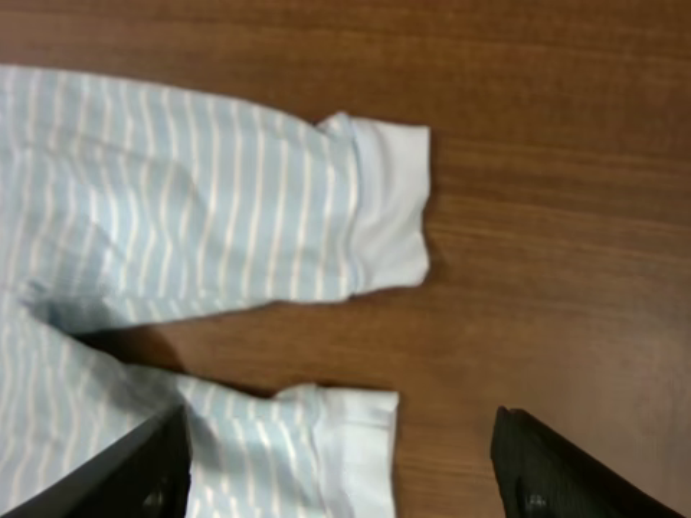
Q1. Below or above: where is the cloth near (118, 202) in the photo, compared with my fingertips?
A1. above

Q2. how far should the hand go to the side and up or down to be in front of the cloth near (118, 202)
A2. 104 mm to the left / 8 mm up

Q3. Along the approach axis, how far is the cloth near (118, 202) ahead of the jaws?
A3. 125 mm

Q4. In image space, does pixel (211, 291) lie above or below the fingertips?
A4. above

